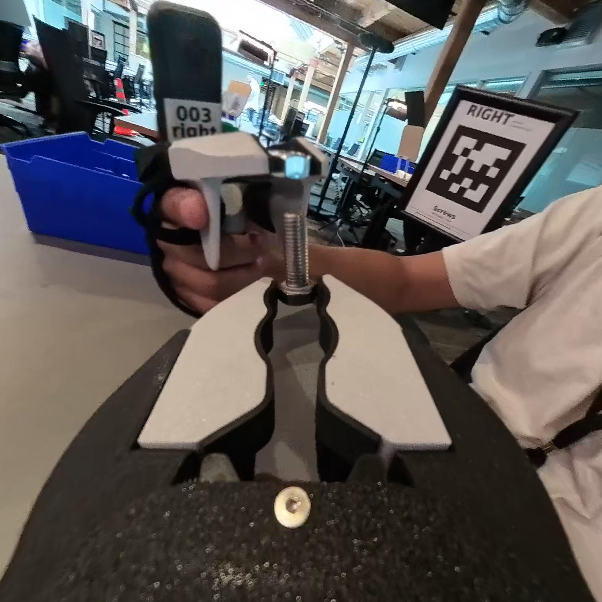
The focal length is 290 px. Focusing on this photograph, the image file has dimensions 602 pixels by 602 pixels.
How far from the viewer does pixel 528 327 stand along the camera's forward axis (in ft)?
1.237

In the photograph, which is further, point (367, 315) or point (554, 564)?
point (367, 315)

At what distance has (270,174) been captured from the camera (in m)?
0.107

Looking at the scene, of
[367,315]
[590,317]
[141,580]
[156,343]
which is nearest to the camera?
[141,580]

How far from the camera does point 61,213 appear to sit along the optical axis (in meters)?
0.370

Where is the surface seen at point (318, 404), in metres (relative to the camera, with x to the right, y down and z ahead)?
(0.004, 0.025, 0.072)

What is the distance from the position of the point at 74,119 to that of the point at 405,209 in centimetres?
201.6

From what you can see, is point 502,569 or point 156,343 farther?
point 156,343

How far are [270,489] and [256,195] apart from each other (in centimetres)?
16.4

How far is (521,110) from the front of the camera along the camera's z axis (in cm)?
60.7

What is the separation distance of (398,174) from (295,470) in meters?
2.708

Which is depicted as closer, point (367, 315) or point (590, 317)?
point (367, 315)

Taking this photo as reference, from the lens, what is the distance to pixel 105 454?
60 mm

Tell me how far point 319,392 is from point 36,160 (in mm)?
434

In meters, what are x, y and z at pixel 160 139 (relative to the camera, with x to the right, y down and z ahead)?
(-0.101, -0.116, 0.212)

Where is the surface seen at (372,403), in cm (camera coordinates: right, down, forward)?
(1.7, 2.5, 7.1)

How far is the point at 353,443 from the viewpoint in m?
0.068

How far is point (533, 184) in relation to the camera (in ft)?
12.626

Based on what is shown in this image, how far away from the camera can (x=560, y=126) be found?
0.574 m

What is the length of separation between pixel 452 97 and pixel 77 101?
2.039 meters

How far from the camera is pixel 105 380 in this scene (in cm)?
24.0

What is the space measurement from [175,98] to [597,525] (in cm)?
49.9

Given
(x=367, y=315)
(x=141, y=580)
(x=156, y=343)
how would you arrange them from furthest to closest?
(x=156, y=343) → (x=367, y=315) → (x=141, y=580)
